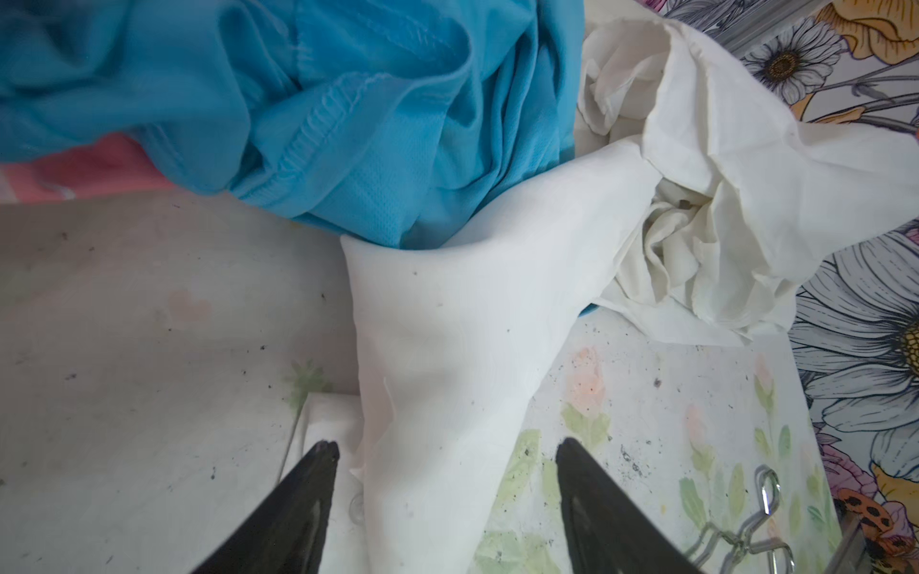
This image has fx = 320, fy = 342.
Need to align with the bright blue cloth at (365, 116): what's my horizontal and vertical correction?
1: 0.022 m to the left; 0.085 m down
2: 0.022 m to the left; 0.085 m up
3: 0.022 m to the right; 0.085 m up
4: 0.022 m to the right; 0.085 m down
Answer: 2: 0.022 m to the left; 0.085 m up
How far in front of the end effector tip, along its axis, is the bright blue cloth?
1: 0.041 m
2: 0.028 m
Answer: 1: 0.041 m
